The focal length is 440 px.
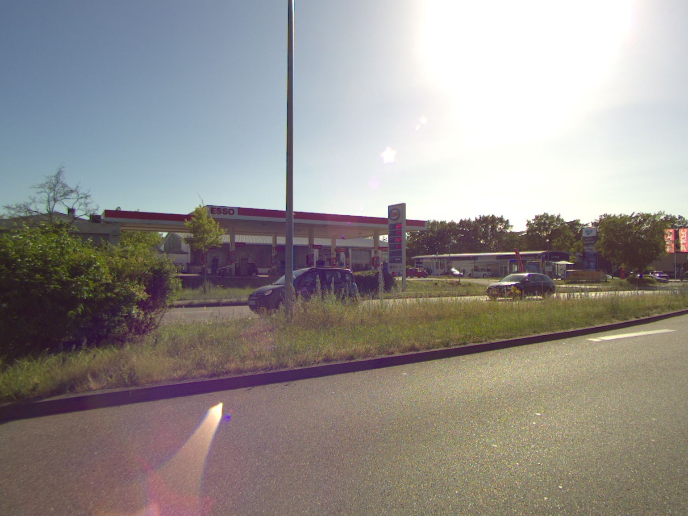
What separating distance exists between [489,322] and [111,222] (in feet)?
116

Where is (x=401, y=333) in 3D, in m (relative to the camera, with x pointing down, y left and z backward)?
(1.23, -0.97, -7.56)

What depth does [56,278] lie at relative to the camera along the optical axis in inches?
208

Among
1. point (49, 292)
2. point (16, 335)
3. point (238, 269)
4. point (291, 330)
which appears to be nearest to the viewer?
point (49, 292)

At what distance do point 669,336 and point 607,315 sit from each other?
2015 millimetres

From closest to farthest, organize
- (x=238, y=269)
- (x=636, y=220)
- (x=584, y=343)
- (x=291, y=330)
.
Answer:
(x=291, y=330) < (x=584, y=343) < (x=238, y=269) < (x=636, y=220)

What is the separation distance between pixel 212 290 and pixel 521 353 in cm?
1980

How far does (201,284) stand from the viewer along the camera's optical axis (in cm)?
2548

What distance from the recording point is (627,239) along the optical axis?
52.7 m

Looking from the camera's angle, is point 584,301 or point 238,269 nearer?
point 584,301

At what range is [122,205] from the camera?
36.5m

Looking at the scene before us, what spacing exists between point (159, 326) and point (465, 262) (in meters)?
76.0

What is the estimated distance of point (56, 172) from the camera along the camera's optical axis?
71.4 feet

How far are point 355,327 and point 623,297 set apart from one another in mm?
12283

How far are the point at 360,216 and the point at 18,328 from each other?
37.7 meters

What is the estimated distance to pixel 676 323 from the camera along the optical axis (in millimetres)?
11316

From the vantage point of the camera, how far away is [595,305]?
12.5m

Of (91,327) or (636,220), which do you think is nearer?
(91,327)

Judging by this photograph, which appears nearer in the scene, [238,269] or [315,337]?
[315,337]

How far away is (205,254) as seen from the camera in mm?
45657

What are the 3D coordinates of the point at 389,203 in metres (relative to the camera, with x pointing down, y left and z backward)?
(-4.10, -3.49, -34.75)

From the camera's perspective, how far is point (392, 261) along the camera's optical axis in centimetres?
3436

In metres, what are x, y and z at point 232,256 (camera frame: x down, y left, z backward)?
(-0.13, 9.90, -38.45)
